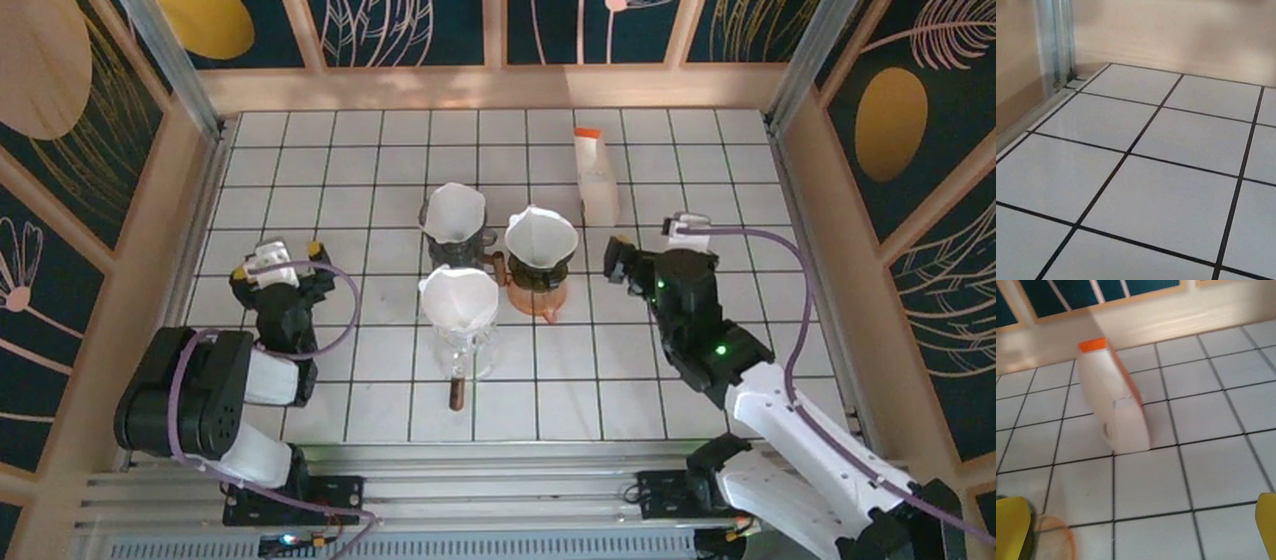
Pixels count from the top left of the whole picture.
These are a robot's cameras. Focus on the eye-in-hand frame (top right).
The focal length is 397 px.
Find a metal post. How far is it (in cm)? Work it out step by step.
Pixel: (1052, 4)
Edge pixels: (1034, 11), (1071, 7)
Span in the image = sqrt((1071 - 1034)^2 + (11 - 7)^2) = 37 px
Real span: about 4.8 cm
Depth = focal length * real span / span in the image = 397 * 4.8 / 37 = 51.5 cm
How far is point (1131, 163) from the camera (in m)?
0.34
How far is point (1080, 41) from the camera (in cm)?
53.3
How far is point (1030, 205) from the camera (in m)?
0.29
